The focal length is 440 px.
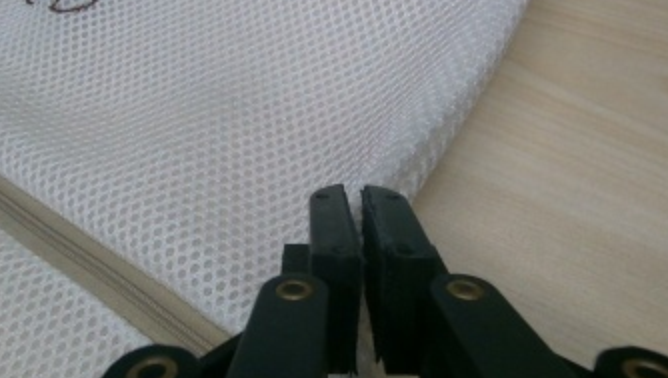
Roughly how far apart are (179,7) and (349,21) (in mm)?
75

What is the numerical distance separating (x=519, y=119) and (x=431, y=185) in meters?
0.043

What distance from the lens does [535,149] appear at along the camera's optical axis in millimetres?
155

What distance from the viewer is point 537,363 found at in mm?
55

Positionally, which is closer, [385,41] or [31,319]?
[31,319]

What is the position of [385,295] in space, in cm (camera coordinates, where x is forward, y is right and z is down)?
(7.6, 0.9, 1.8)

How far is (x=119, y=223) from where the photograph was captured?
0.132 m

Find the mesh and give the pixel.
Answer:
(193, 105)

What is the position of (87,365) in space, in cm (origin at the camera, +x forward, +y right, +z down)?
(10.9, -6.4, 4.6)

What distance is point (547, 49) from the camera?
17.2 centimetres

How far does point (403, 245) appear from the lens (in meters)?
0.078

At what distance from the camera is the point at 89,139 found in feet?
0.525

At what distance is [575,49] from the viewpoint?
0.172 metres

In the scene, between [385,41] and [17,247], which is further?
[385,41]

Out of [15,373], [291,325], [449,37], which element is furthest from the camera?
[449,37]

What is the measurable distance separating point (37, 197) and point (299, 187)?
9.3 cm

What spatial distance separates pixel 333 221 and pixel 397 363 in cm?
2.9

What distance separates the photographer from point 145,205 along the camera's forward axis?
0.447ft
